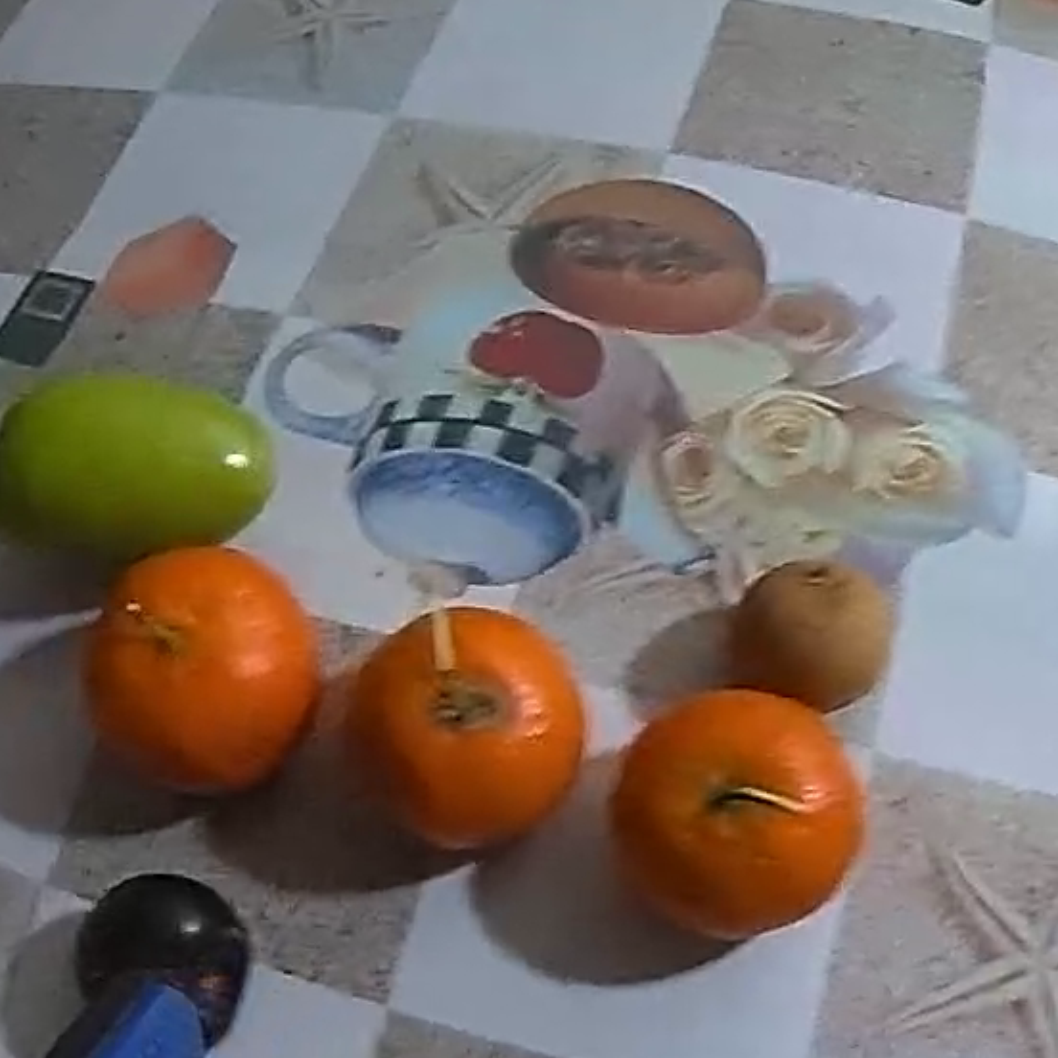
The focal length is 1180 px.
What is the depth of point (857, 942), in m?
0.184
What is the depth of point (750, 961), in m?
0.182
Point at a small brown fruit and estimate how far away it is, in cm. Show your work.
Pixel: (813, 623)
Edges: (737, 604), (887, 656)
Apparent span = sqrt((887 - 737)^2 + (656 - 604)^2) = 159 px
Physical span ≈ 2.5 cm
Distance = focal length * physical span / apparent span = 1180 * 2.5 / 159 = 18.6 cm
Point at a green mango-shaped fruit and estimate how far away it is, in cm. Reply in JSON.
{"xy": [110, 468], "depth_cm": 18.0}
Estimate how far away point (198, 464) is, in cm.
18.6
